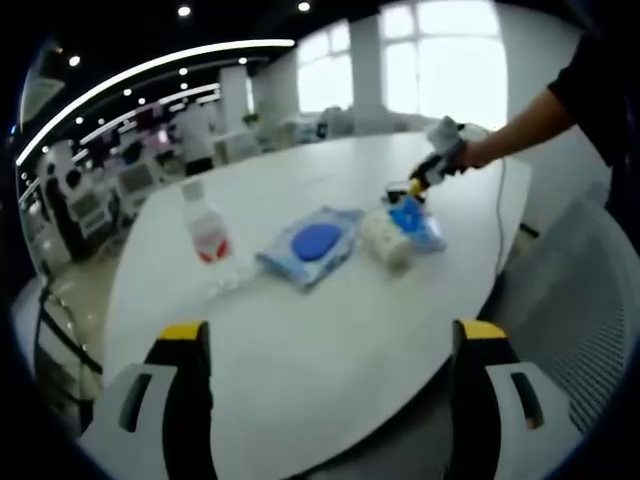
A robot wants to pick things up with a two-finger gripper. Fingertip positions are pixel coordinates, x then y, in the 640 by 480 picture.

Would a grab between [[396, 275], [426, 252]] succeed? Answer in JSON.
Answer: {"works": false, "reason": "misses"}

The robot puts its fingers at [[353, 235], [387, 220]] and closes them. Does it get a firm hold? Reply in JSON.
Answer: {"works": true}

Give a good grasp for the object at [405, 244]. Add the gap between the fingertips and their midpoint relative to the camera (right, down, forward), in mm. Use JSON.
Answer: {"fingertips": [[374, 258], [415, 242]], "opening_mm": 84, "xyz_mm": [106, 23, 317]}

